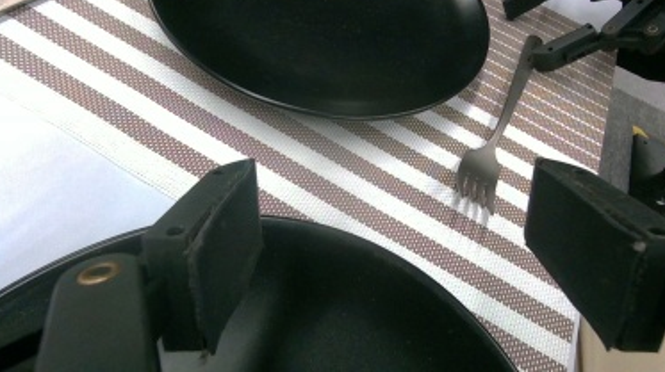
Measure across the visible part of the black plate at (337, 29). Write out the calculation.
Physical span ~ 19.2 cm
Opposite edges: (164, 32), (487, 32)
Span in the image = 487 - 164 = 323 px
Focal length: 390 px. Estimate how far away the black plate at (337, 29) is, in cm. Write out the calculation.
Distance = focal length * physical span / span in the image = 390 * 19.2 / 323 = 23.2 cm
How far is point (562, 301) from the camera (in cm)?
19.3
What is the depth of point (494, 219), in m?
0.209
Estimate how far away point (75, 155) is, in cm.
17.6
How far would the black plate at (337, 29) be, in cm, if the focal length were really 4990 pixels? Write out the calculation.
Distance = focal length * physical span / span in the image = 4990 * 19.2 / 323 = 296.6 cm
